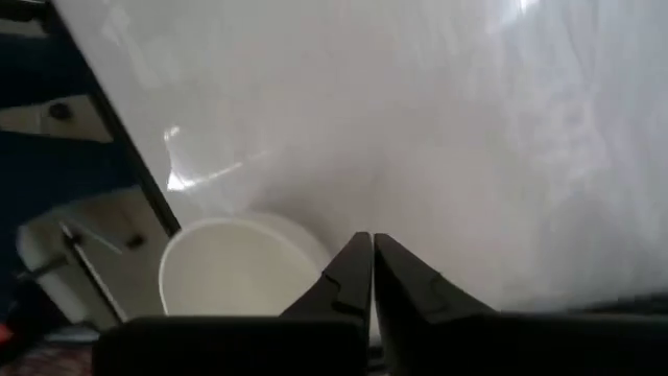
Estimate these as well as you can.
gripper line to the cream bowl at (235, 265), vertical (wrist cam): down by 114 mm
required lateral move for the cream bowl at (235, 265): left
jaw tips to the cream bowl at (235, 265) forward along the gripper's pointing direction: 163 mm
